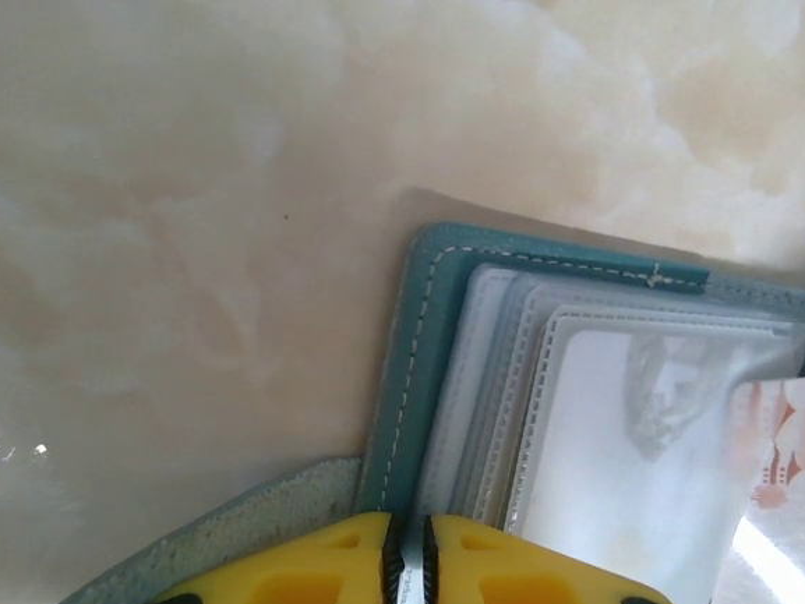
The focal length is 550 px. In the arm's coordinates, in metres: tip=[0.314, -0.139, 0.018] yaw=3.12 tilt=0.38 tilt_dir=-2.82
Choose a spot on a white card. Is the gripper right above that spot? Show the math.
White card: pixel (795, 467)
Spot straight below the gripper: (412, 539)
Gap right in the picture ≈ 0.070 m
Gap up in the picture ≈ 0.009 m
Picture right, in the arm's axes = (cos(yaw), sin(yaw)) = (cos(3.12), sin(3.12)) = (-1.000, 0.022)
Picture up, in the arm's axes = (-sin(yaw), cos(yaw)) = (-0.022, -1.000)
Move = gap right × picture right + gap up × picture up = 0.070 × (-1.000, 0.022) + 0.009 × (-0.022, -1.000) = (-0.070, -0.007) m
Goal = tip + move = (0.314, -0.139) + (-0.070, -0.007) = (0.244, -0.146) m
Distance to move = √((-0.070)² + (-0.007)²) = 0.070 m
Lined up (within 0.02 m)? 0.070 ≥ 0.02, so no
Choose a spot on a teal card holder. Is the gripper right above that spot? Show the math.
Teal card holder: pixel (406, 364)
Spot straight below the gripper: (412, 539)
Gap right in the picture ≈ -0.001 m
Gap up in the picture ≈ 0.032 m
Picture right, in the arm's axes = (cos(yaw), sin(yaw)) = (cos(3.12), sin(3.12)) = (-1.000, 0.022)
Picture up, in the arm's axes = (-sin(yaw), cos(yaw)) = (-0.022, -1.000)
Move = gap right × picture right + gap up × picture up = -0.001 × (-1.000, 0.022) + 0.032 × (-0.022, -1.000) = (0.000, -0.032) m
Goal = tip + move = (0.314, -0.139) + (0.000, -0.032) = (0.314, -0.171) m
Distance to move = √(0.000² + (-0.032)²) = 0.032 m
Lined up (within 0.02 m)? 0.032 ≥ 0.02, so no
